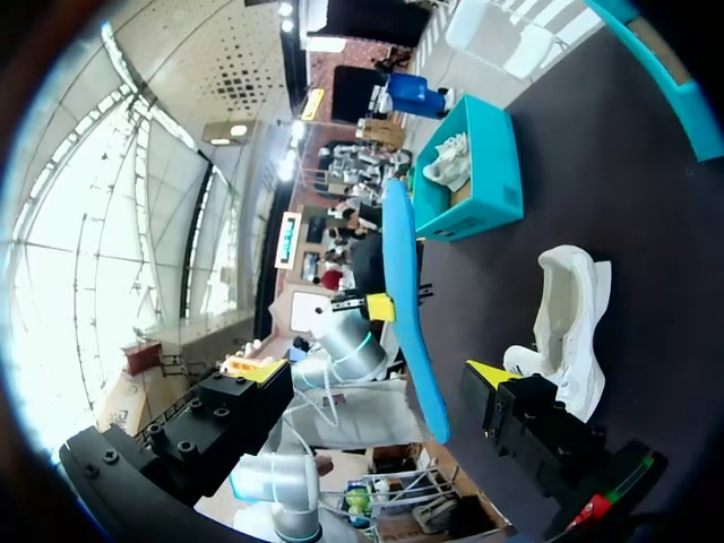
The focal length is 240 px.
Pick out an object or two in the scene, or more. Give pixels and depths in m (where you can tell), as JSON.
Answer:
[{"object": "blue insole", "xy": [398, 244], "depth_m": 0.195}, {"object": "dark bench", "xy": [635, 170]}, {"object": "white shoe", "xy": [567, 317], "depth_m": 0.267}, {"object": "teal shoebox", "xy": [480, 204], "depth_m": 0.411}]

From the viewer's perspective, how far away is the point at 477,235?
0.606 meters

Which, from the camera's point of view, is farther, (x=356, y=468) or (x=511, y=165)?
(x=356, y=468)

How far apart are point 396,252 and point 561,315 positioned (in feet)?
0.903

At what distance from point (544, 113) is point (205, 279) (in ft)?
23.432

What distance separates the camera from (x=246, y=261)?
21.512 feet

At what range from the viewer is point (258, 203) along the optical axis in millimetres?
5969

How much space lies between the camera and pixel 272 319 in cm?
724.4

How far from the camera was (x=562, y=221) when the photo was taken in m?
0.321

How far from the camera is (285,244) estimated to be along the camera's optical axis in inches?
268.81

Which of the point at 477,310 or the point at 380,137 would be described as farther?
the point at 380,137

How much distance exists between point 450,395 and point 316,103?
6933mm

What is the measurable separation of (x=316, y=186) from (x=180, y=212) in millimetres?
3887

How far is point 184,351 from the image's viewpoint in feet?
13.549

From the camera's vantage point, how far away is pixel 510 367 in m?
0.234

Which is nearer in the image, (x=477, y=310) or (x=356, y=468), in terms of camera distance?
(x=477, y=310)

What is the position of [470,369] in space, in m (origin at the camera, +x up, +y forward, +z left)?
(-0.042, 0.098, -0.042)

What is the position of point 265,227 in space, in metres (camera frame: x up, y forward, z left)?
(1.535, 6.583, 3.432)
